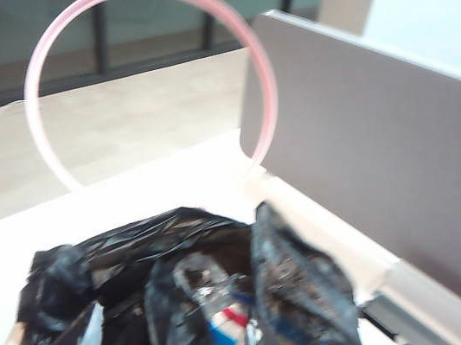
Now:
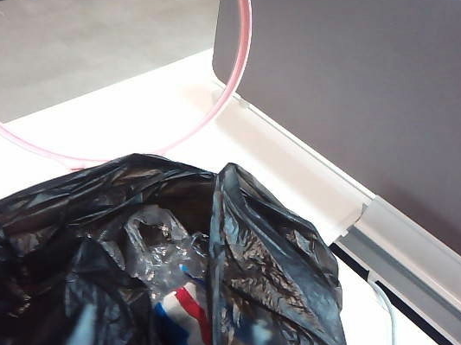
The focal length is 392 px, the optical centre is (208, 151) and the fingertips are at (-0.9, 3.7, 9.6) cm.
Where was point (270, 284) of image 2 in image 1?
[300, 288]
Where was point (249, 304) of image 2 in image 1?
[285, 306]
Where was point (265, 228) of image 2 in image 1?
[293, 252]
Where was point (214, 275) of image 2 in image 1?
[257, 279]
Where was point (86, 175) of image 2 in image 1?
[146, 223]
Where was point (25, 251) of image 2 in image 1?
[99, 284]
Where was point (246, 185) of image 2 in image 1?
[277, 221]
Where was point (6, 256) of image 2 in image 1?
[88, 284]
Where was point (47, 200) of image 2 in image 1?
[116, 242]
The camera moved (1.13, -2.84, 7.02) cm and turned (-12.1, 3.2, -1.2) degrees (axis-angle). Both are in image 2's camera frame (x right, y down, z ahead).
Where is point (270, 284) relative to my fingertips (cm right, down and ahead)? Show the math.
Match in image 1: (300, 288)
Lens distortion: small
With the camera's turn undone = (300, 288) rotated by (12.1, -3.2, 1.2) degrees = (271, 201)
Parallax in y = 201 − 284 = -83 px
Pixels from centre = 201 − 151 = 50 px
Depth = (focal length × move down − pixels from centre × move ahead) ÷ parallax = (392 × (-2.84) − 50 × 7.02) ÷ (-83) = (-1113.28 − 351) ÷ (-83) = -1464.28 ÷ (-83) = 17.6 cm
Right of the camera = (x − centre x) × depth ÷ focal length = (270 − 208) × 17.6 ÷ 392 = 2.8 cm
Down from the camera = (y − centre y) × depth ÷ focal length = (284 − 151) × 17.6 ÷ 392 = 6.0 cm
From the fingertips = (right, down, depth) − fingertips = (2.8, 6.0, 17.6) − (-0.9, 3.7, 9.6) = (3.7, 2.3, 8.0) cm
Between the fingers? no
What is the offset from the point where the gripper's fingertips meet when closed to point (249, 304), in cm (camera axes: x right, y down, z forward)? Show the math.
Match in image 1: (285, 306)
Lens distortion: small
With the camera's turn undone = (285, 306) rotated by (12.1, -3.2, 1.2) degrees = (256, 217)
Parallax in y = 217 − 304 = -87 px
Pixels from centre = 217 − 151 = 66 px
Depth = (focal length × move down − pixels from centre × move ahead) ÷ parallax = (392 × (-2.84) − 66 × 7.02) ÷ (-87) = (-1113.28 − 463.32) ÷ (-87) = -1576.6 ÷ (-87) = 18.1 cm
Right of the camera = (x − centre x) × depth ÷ focal length = (249 − 208) × 18.1 ÷ 392 = 1.9 cm
Down from the camera = (y − centre y) × depth ÷ focal length = (304 − 151) × 18.1 ÷ 392 = 7.1 cm
From the fingertips = (right, down, depth) − fingertips = (1.9, 7.1, 18.1) − (-0.9, 3.7, 9.6) = (2.8, 3.4, 8.5) cm
Between the fingers? no
